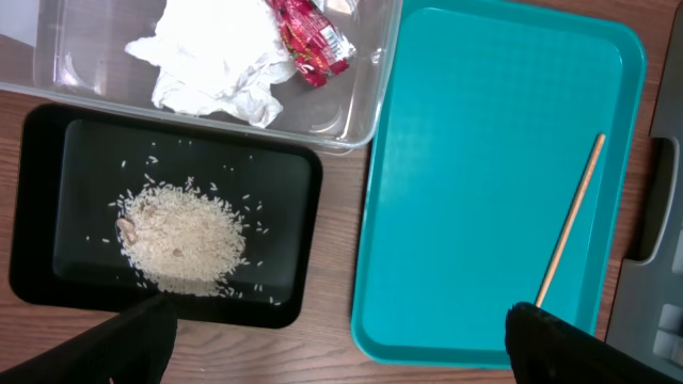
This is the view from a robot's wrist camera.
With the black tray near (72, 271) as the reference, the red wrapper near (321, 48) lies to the right in the picture.
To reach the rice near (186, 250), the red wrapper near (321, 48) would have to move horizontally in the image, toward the left.
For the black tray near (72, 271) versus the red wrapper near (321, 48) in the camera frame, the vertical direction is down.
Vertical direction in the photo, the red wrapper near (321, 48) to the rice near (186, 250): down.
